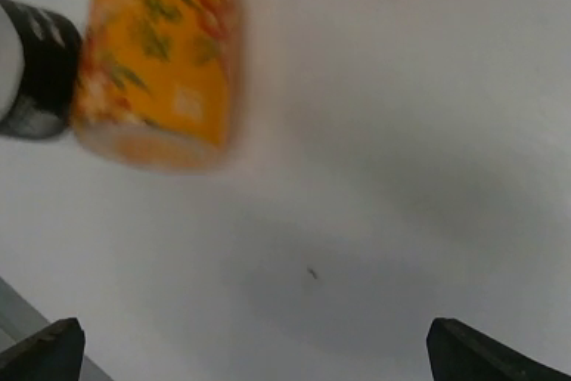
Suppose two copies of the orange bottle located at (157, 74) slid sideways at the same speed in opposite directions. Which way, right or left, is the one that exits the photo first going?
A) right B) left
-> B)
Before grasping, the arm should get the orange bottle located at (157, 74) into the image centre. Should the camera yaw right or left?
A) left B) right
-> A)
